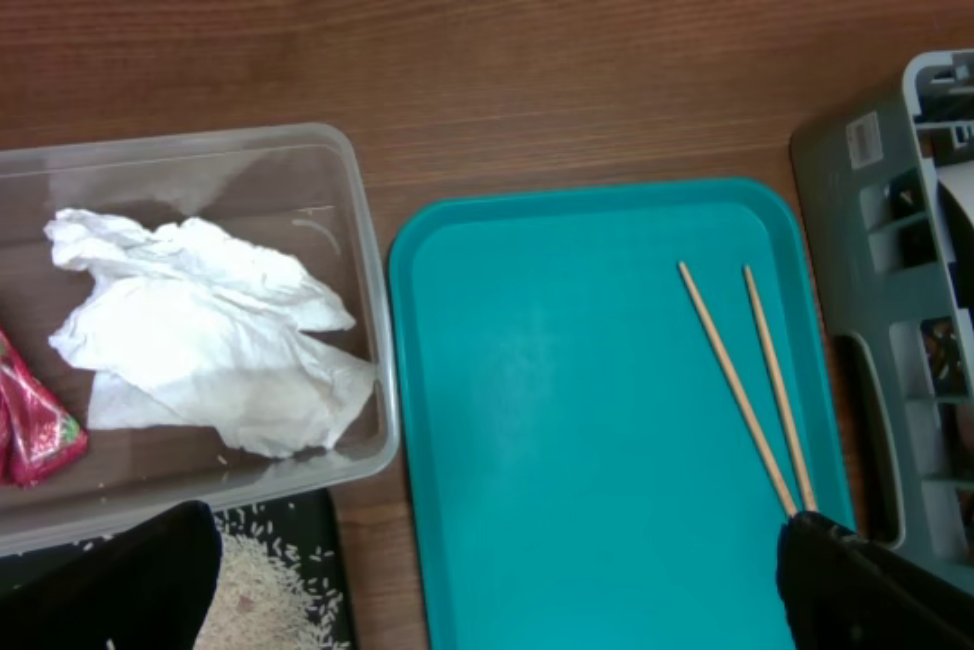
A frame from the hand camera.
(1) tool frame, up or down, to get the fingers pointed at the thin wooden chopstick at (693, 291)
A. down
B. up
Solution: A
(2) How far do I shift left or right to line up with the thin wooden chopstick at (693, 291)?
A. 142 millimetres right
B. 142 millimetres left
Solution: A
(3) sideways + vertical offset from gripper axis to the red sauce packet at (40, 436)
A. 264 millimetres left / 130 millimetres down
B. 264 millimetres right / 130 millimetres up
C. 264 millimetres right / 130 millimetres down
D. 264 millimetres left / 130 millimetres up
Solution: A
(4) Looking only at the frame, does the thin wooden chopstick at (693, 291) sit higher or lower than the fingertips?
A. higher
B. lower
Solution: A
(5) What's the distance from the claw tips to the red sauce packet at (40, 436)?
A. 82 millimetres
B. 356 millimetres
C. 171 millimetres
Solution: B
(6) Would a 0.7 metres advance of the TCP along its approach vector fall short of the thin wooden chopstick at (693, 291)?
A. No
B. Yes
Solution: A
